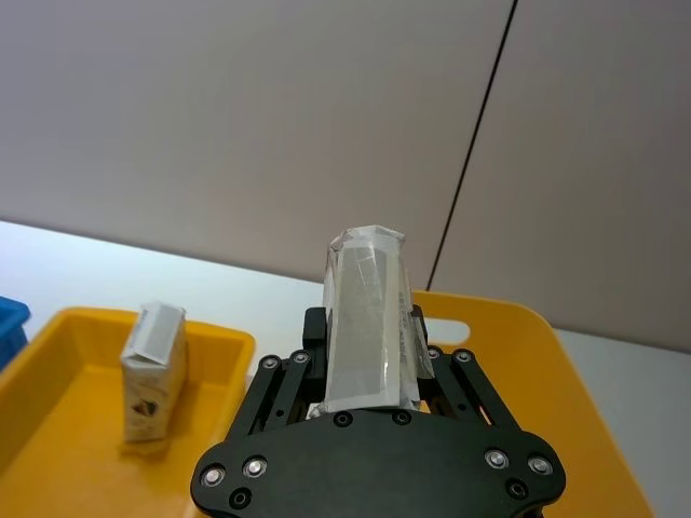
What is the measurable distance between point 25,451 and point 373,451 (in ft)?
1.197

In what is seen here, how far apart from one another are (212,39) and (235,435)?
422 mm

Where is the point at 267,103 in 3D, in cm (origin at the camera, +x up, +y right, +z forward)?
(16.8, -8.7, 45.8)

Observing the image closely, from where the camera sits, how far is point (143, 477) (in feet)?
1.100

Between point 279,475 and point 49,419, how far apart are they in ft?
1.189

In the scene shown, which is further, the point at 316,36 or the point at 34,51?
the point at 34,51

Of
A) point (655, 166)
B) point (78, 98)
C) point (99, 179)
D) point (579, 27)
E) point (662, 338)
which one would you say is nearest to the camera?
point (579, 27)

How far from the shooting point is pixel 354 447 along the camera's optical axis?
10.9 cm

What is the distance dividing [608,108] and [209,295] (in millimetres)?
482

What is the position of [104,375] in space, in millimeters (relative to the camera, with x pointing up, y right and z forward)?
(-112, -234, 404)

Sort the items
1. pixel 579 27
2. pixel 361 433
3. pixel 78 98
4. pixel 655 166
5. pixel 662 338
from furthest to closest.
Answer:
pixel 662 338 > pixel 78 98 > pixel 655 166 > pixel 579 27 > pixel 361 433

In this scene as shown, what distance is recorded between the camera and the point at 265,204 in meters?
0.531

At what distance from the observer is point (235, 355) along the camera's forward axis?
0.387m

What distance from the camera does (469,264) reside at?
0.550m

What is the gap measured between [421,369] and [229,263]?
483 millimetres

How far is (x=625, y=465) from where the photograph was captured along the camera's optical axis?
0.929ft

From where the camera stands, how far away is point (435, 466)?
0.334 feet

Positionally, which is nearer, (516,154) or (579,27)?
(579,27)

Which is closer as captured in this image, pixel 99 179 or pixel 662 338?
pixel 99 179

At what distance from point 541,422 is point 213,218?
43.7 centimetres

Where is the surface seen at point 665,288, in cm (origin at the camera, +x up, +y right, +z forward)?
(-3.8, 40.0, 52.7)

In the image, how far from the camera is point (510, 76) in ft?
1.353

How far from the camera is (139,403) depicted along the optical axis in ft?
1.056
